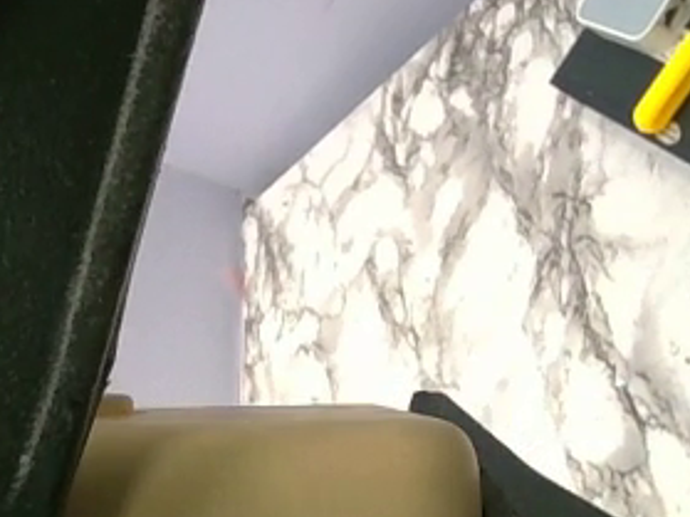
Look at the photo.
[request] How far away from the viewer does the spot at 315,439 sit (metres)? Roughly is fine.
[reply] approximately 0.09 metres
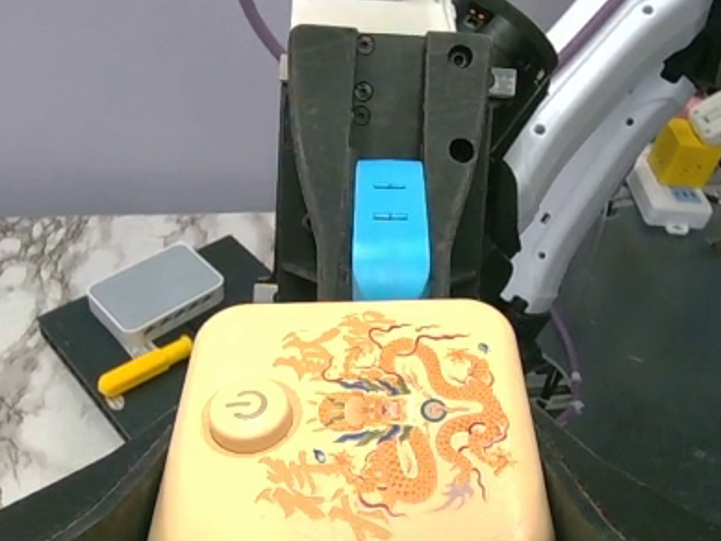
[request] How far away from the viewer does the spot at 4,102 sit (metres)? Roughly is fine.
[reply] approximately 0.71 metres
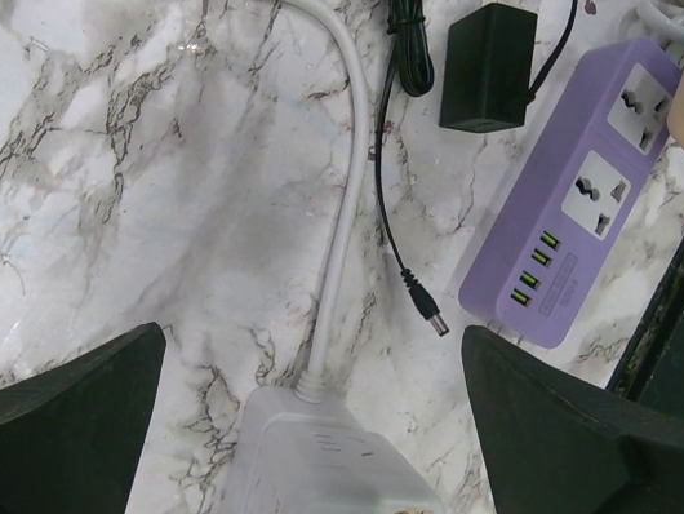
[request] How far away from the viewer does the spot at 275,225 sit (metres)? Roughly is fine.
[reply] approximately 0.23 metres
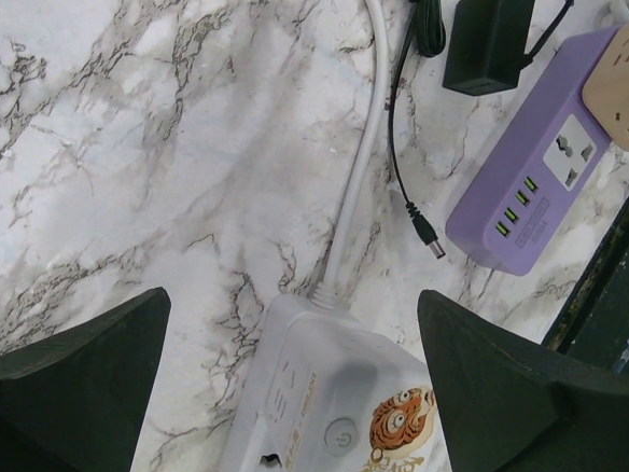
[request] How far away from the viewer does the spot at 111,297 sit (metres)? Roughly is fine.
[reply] approximately 0.20 metres
